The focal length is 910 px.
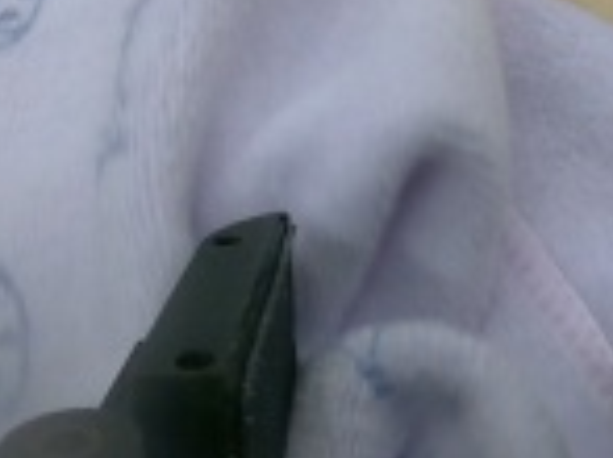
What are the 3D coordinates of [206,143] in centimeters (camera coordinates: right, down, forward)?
(-1.2, -1.1, 11.7)

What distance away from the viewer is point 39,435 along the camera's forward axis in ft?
0.227

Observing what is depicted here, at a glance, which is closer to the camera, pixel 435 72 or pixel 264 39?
pixel 435 72

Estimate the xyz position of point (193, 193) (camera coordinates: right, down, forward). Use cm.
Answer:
(-1.4, -0.4, 11.4)

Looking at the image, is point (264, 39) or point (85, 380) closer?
point (85, 380)

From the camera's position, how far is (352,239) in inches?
4.08

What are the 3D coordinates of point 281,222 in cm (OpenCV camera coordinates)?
(-0.2, -0.1, 9.8)

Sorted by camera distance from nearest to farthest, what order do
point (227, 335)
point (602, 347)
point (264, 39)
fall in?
point (227, 335) < point (602, 347) < point (264, 39)

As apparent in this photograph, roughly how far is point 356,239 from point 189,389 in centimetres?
3.7

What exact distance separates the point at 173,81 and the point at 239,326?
49mm

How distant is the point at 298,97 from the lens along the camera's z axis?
0.396 ft

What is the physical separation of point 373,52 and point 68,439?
69 mm

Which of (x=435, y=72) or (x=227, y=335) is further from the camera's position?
(x=435, y=72)

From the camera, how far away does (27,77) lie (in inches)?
5.24

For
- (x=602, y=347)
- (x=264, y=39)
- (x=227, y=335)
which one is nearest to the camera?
(x=227, y=335)

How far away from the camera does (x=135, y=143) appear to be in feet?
0.377

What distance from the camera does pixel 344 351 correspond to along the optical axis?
101mm

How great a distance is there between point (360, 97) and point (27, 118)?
47mm

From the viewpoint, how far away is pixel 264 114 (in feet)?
0.399

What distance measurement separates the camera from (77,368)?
10.5 centimetres

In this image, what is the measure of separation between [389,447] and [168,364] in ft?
0.112

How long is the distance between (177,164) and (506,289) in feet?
0.140

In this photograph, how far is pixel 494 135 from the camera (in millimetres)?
107
